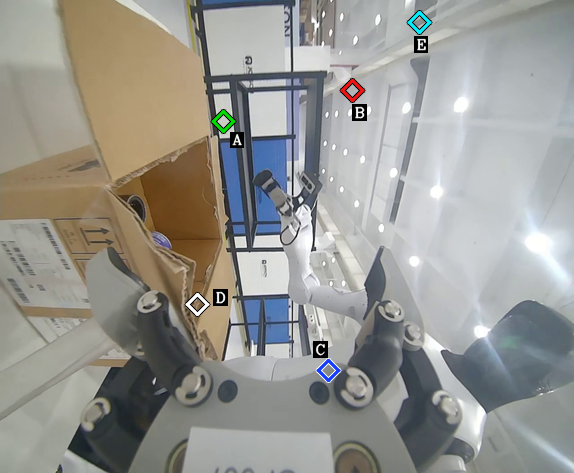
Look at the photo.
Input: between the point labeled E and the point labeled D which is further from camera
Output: point labeled E
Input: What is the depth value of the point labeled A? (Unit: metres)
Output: 2.8
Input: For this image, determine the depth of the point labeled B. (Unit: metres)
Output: 5.7
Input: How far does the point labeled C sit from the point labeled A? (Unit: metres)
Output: 3.2
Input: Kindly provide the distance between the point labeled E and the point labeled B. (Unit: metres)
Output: 2.3
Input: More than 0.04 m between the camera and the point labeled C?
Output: Yes
